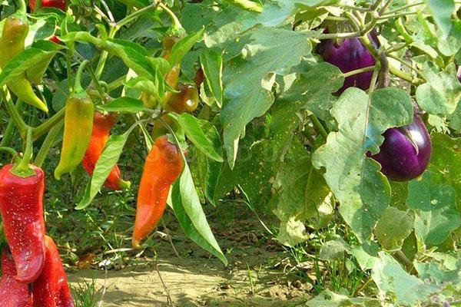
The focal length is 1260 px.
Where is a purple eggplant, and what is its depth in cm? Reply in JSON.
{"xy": [405, 151], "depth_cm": 139.4}
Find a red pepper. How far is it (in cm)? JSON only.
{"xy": [156, 186], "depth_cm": 137.6}
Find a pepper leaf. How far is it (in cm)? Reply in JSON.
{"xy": [194, 215], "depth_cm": 130.7}
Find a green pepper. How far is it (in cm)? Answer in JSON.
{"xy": [76, 127], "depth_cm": 133.4}
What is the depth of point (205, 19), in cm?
145.0
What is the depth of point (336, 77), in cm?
144.0
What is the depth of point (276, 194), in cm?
163.3
